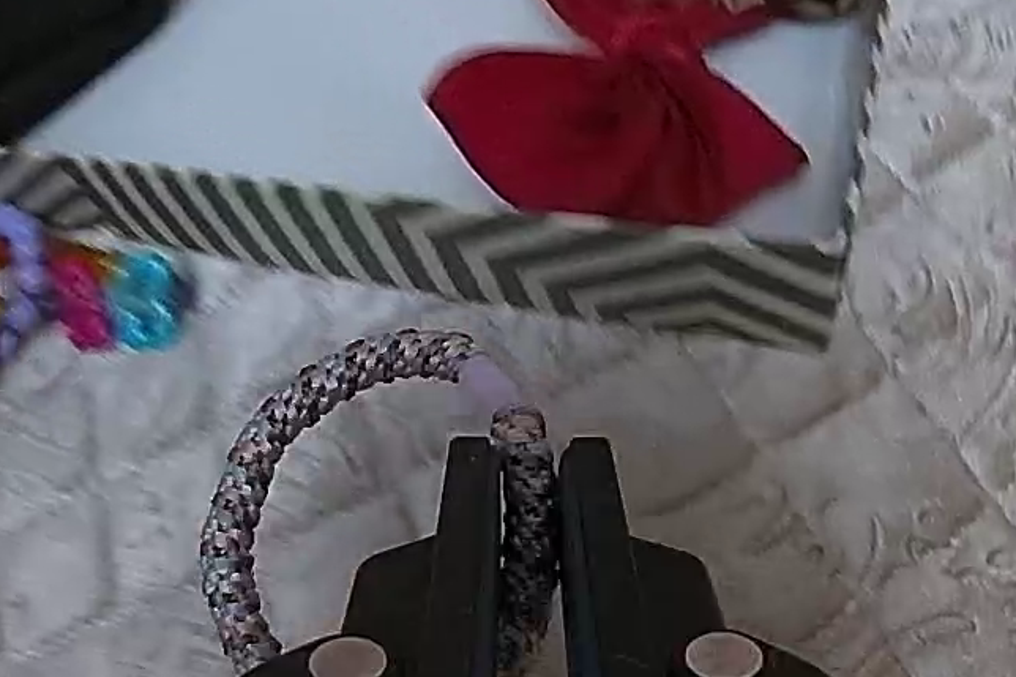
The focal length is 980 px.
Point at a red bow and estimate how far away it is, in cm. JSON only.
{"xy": [633, 131], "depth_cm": 20.6}
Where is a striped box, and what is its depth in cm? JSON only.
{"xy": [676, 281], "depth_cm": 18.3}
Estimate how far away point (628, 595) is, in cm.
9.0
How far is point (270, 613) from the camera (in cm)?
17.5
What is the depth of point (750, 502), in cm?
17.2
